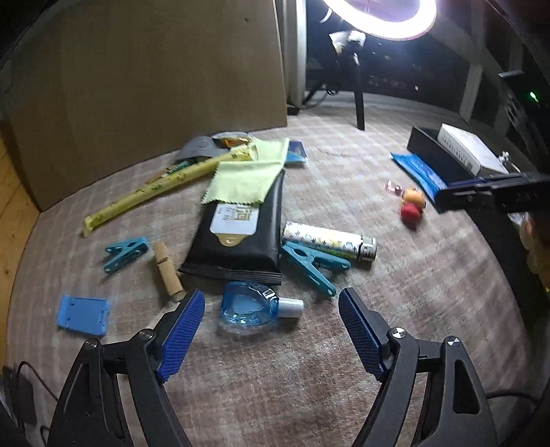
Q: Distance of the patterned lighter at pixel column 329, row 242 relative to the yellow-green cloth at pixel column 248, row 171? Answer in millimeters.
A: They're about 121 mm apart.
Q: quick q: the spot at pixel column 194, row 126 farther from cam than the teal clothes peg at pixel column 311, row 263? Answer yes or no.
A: yes
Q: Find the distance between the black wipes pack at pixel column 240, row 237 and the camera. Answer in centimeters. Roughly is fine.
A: I'd estimate 17 cm.
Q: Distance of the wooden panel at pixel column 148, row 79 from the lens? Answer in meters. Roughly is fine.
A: The camera is 0.22 m from the wooden panel at pixel column 148, row 79.
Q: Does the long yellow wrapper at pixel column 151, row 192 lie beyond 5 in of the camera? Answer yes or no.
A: yes
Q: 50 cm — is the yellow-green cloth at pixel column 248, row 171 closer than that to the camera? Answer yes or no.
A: yes
